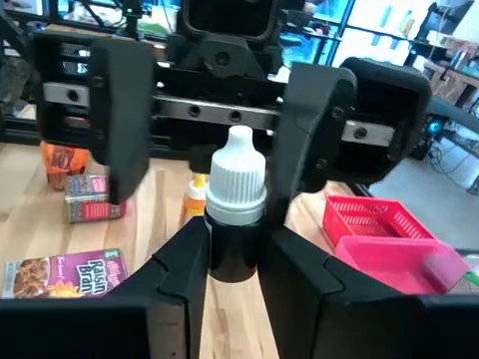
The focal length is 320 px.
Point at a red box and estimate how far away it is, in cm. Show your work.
Pixel: (358, 215)
Endpoints: (323, 220), (412, 215)
Apparent size = √((412 − 323)² + (220 − 215)²) = 89 px
Real size ≈ 15.7 cm
Distance = focal length × real size / apparent size = 320 × 15.7 / 89 = 56.4 cm
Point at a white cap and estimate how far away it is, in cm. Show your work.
Pixel: (236, 189)
Endpoints: (236, 126), (236, 224)
Apparent size = 224 − 126 = 98 px
Real size ≈ 2.6 cm
Distance = focal length × real size / apparent size = 320 × 2.6 / 98 = 8.5 cm
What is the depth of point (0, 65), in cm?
54.5
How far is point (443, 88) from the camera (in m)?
3.006
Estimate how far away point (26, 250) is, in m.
0.407
